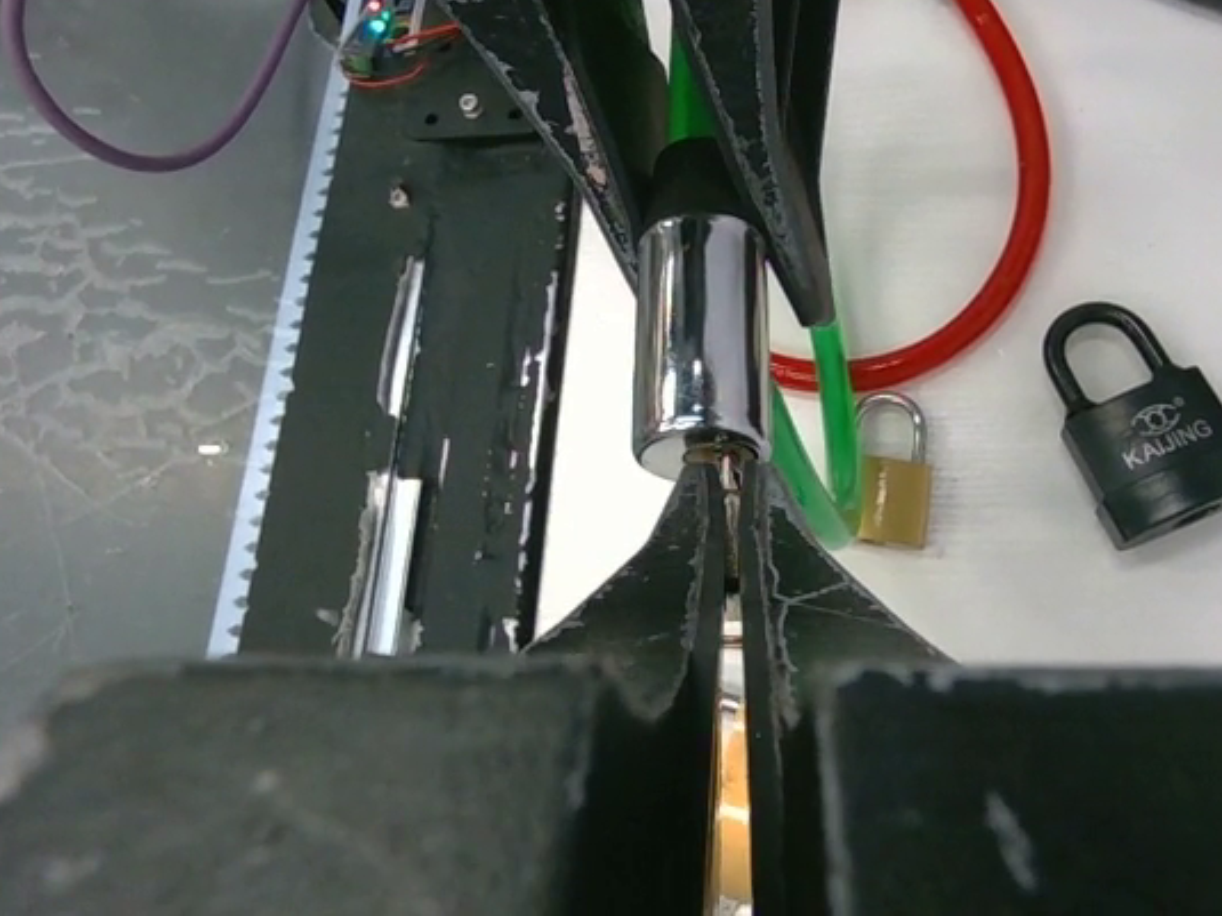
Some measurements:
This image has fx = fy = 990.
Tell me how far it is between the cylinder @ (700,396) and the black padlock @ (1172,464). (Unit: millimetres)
around 245 millimetres
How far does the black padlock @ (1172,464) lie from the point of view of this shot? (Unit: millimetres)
around 335 millimetres
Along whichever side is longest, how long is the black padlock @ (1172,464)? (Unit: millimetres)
around 89 millimetres
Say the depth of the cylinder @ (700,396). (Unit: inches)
around 5.7 inches
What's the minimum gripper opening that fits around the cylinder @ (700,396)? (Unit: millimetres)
around 20 millimetres
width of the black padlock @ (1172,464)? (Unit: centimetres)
around 5.3 centimetres
